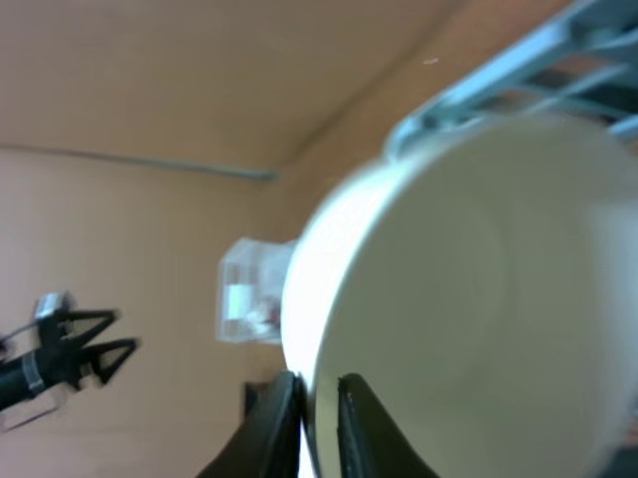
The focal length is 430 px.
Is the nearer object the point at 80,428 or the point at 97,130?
the point at 97,130

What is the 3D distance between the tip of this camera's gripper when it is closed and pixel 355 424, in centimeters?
2.6

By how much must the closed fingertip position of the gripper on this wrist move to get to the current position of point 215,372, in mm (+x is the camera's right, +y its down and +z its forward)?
(-273, 321, 1051)

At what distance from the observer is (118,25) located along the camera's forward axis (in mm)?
441

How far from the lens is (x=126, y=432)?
3.512 ft

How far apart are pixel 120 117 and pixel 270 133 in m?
0.247

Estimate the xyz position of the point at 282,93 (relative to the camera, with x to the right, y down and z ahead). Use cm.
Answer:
(-4.9, -19.9, 58.7)

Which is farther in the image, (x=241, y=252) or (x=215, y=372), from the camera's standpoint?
(x=215, y=372)

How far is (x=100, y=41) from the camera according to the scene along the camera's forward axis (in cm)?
47.6

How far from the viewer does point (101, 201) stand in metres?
1.085

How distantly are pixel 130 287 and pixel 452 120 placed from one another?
1040 millimetres

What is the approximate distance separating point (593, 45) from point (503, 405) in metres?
0.129

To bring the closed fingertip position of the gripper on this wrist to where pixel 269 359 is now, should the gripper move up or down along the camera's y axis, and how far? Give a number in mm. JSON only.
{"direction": "down", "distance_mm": 220}

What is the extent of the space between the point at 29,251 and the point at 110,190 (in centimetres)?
23.4

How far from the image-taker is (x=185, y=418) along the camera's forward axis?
111.4cm

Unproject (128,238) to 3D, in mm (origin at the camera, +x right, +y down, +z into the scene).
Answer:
(-486, -2, 1099)

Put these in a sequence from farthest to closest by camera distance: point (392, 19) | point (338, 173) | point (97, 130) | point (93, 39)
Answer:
point (97, 130) > point (338, 173) > point (93, 39) > point (392, 19)

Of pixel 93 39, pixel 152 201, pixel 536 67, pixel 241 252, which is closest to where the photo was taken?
pixel 536 67

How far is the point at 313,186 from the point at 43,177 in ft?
2.410

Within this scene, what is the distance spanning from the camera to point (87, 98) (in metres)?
0.637

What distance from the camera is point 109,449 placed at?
105.6 cm

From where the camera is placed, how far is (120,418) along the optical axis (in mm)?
1068

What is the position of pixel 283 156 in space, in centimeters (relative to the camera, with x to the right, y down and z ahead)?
(-7.1, -16.9, 87.9)

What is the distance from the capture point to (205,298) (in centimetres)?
115.1

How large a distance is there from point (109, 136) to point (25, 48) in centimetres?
30.7

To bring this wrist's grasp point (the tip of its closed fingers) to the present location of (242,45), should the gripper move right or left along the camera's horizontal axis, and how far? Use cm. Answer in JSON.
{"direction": "left", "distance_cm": 8.3}

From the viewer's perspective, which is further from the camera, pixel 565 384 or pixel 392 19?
pixel 392 19
